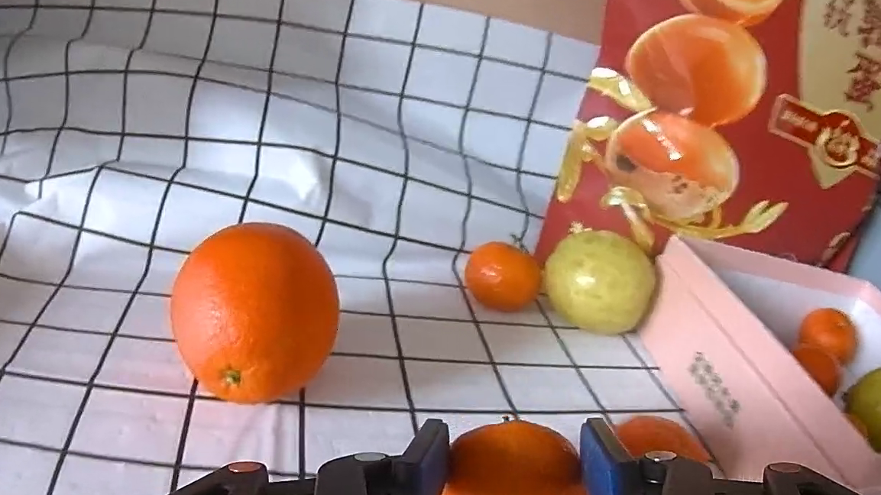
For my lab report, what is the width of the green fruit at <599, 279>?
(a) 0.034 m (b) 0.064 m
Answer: (b)
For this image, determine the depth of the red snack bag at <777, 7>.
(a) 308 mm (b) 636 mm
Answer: (a)
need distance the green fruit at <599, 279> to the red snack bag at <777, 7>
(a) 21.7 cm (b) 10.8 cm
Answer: (a)
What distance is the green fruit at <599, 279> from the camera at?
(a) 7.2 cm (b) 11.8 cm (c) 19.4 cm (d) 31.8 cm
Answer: (d)
